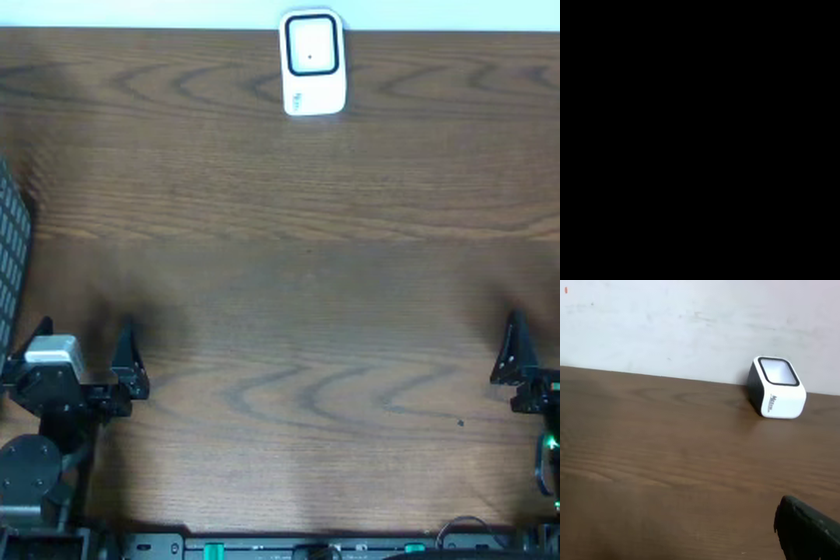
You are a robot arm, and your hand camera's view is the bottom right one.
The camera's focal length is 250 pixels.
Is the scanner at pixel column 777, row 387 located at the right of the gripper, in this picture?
Yep
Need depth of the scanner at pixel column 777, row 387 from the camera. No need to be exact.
19 inches
